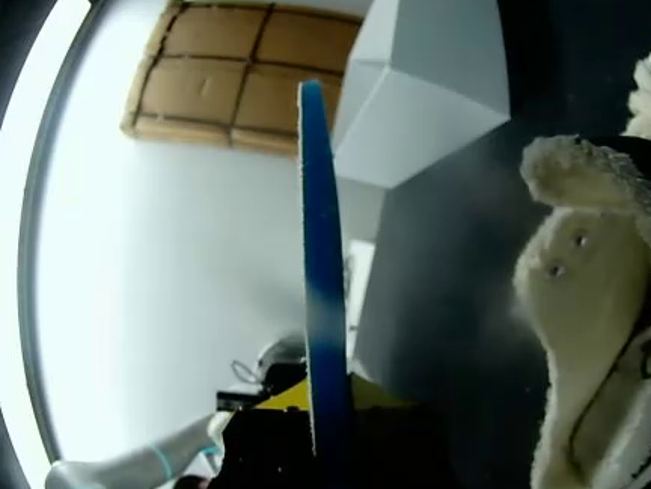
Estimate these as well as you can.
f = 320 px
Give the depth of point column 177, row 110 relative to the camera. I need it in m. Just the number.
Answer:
1.30
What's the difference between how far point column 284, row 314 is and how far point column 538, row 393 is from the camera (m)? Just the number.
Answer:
1.34
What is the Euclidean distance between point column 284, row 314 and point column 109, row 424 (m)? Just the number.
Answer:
1.39
